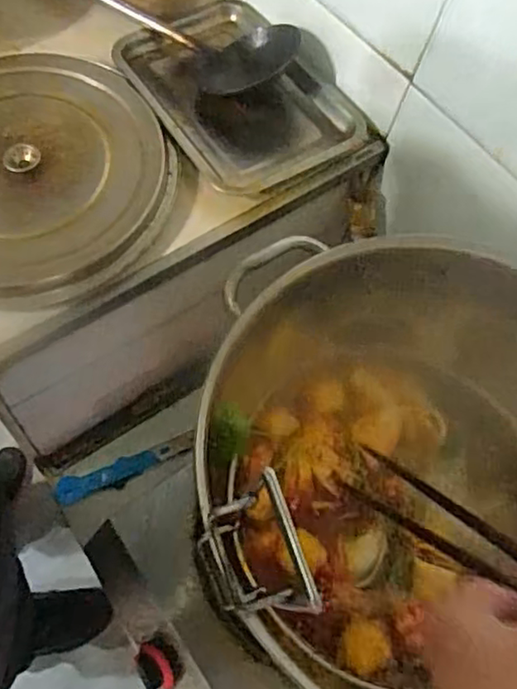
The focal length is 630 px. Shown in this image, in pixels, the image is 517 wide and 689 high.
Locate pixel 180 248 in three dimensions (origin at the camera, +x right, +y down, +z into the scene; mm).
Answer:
(-90, -110, 689)

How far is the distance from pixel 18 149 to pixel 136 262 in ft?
0.640

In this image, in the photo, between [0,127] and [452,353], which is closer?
[452,353]

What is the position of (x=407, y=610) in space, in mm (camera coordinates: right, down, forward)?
(104, 191, 510)

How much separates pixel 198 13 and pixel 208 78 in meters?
0.119

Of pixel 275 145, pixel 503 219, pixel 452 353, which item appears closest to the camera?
pixel 452 353

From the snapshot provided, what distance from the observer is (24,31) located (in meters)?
0.788

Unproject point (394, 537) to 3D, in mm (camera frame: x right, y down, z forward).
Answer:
(102, 149, 543)

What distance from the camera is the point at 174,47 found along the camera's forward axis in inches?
31.14

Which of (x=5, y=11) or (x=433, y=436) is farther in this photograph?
(x=5, y=11)

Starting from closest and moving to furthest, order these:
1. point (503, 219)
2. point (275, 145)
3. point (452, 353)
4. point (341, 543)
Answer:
1. point (341, 543)
2. point (452, 353)
3. point (503, 219)
4. point (275, 145)

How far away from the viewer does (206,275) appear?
78.2cm

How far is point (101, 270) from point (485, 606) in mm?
472

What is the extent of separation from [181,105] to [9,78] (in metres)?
0.219

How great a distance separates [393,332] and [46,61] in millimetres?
557

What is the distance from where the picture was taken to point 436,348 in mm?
611

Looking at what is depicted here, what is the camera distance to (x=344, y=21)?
0.718 metres

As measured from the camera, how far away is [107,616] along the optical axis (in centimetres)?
120.4

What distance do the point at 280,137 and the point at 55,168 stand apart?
0.278 m

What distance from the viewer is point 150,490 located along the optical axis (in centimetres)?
97.0

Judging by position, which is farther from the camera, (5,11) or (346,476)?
(5,11)

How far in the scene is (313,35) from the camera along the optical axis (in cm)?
76.6

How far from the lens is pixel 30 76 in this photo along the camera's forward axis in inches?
28.40
